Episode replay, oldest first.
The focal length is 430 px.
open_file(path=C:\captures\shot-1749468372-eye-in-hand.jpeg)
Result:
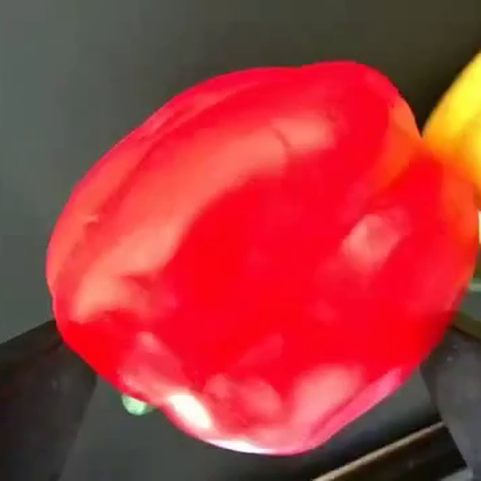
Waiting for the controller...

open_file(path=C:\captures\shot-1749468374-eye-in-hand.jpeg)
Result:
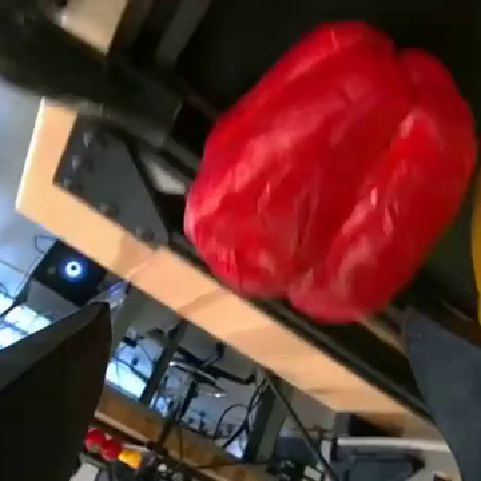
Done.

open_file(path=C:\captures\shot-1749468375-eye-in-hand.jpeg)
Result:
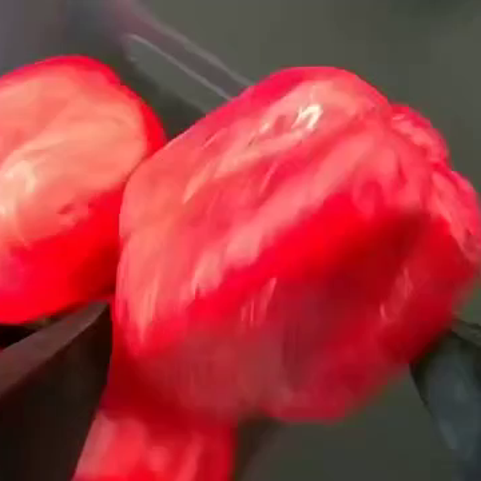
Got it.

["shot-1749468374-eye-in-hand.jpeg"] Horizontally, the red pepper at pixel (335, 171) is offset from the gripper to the right.
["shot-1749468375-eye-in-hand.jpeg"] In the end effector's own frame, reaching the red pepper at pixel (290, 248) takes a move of 0 inches right, 1 inch up and 1 inch back.
